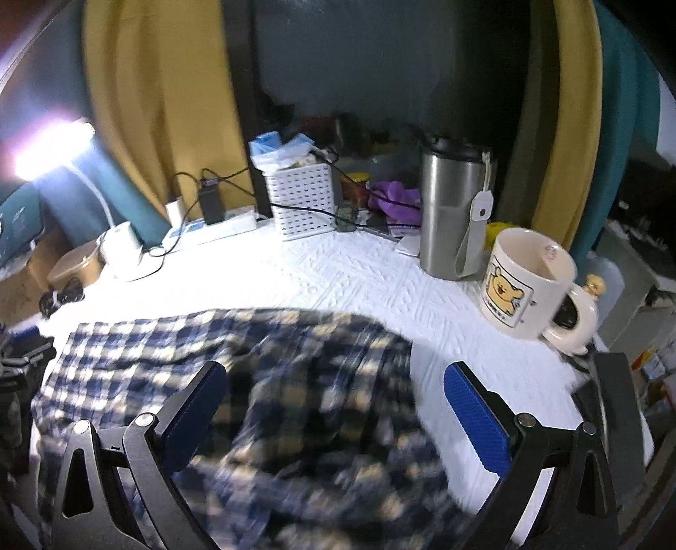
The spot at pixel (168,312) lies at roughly 30 centimeters from the camera.
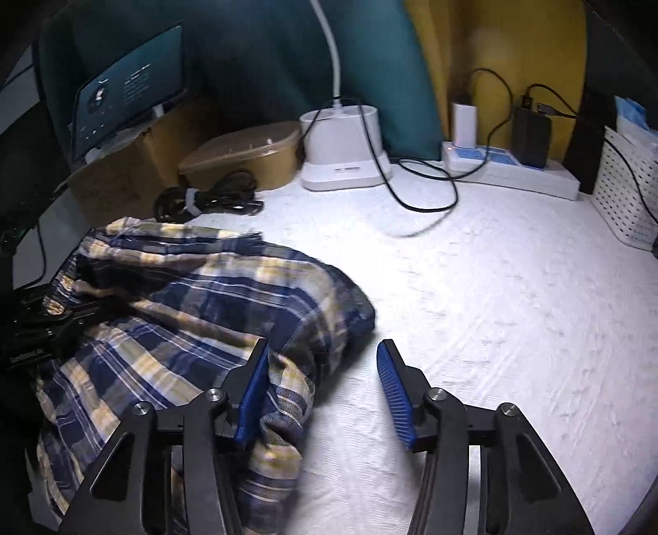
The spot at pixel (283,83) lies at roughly 25 centimeters from the camera.
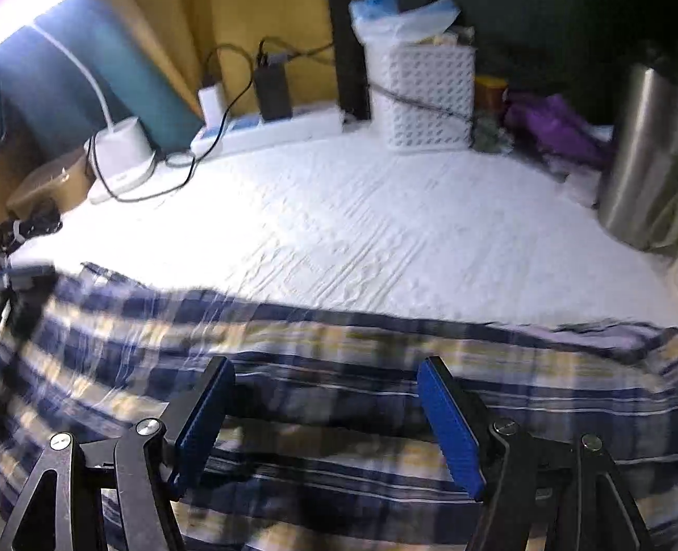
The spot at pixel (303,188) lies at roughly 28 centimeters from the camera.
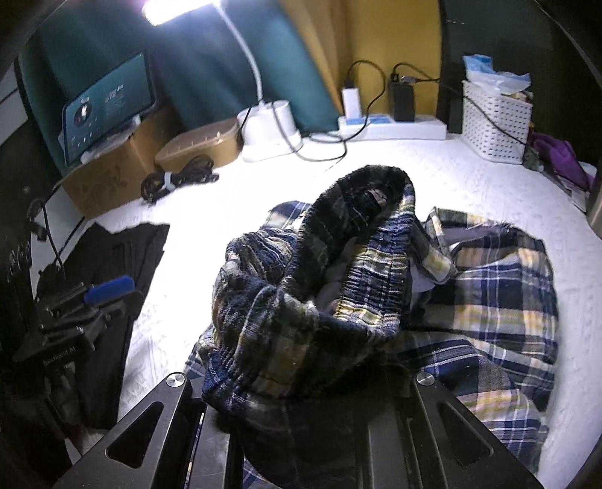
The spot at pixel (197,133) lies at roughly 37 centimeters from the camera.
